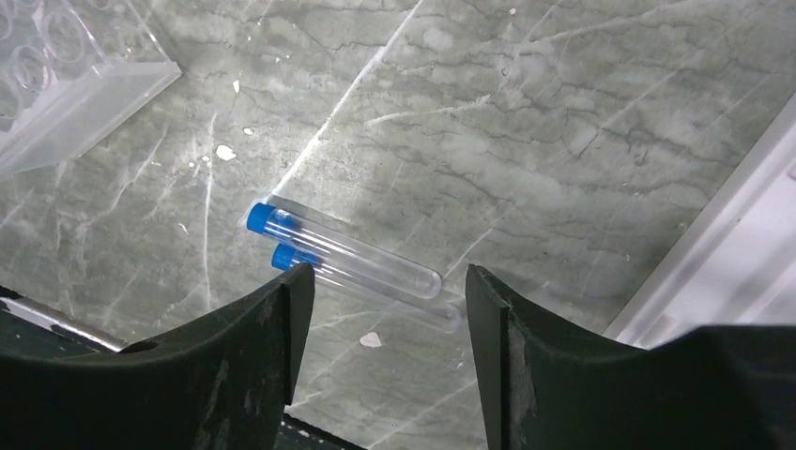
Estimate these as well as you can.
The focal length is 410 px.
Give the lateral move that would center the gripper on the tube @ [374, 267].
Left by 0.8 cm.

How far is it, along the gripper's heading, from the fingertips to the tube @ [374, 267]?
1.8 cm.

